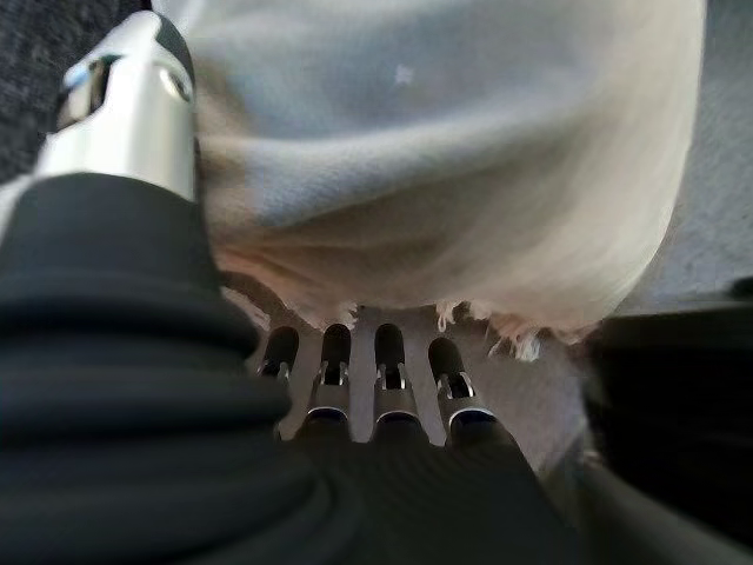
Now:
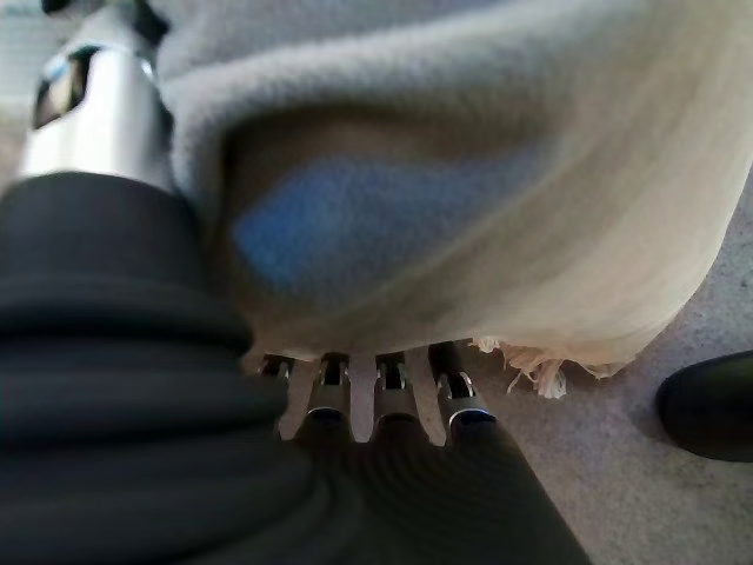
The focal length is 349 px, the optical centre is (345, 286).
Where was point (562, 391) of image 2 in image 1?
[536, 354]
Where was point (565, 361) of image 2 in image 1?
[541, 329]
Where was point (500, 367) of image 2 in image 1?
[483, 335]
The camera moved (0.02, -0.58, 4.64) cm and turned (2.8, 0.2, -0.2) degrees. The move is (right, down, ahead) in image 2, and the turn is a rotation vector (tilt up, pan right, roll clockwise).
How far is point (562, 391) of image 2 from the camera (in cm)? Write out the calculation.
In image 1: (536, 354)
Lens distortion: small
Without the rotation = (536, 354) rotated by (-2.8, -0.2, 0.2) degrees = (536, 372)
Disparity in x = 536 - 562 = -26 px
Pixels from centre = 536 - 345 = 191 px
Depth = (focal length · move right - pixels from centre · move ahead) / disparity = (349 · 0.02 - 191 · 4.64) / (-26) = (6.98 - 886.24) / (-26) = -879.26 / (-26) = 33.8 cm
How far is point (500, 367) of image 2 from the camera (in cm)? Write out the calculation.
In image 1: (483, 335)
Lens distortion: small
Without the rotation = (483, 335) rotated by (-2.8, -0.2, 0.2) degrees = (483, 353)
Disparity in x = 483 - 500 = -17 px
Pixels from centre = 483 - 345 = 138 px
Depth = (focal length · move right - pixels from centre · move ahead) / disparity = (349 · 0.02 - 138 · 4.64) / (-17) = (6.98 - 640.32) / (-17) = -633.34 / (-17) = 37.3 cm
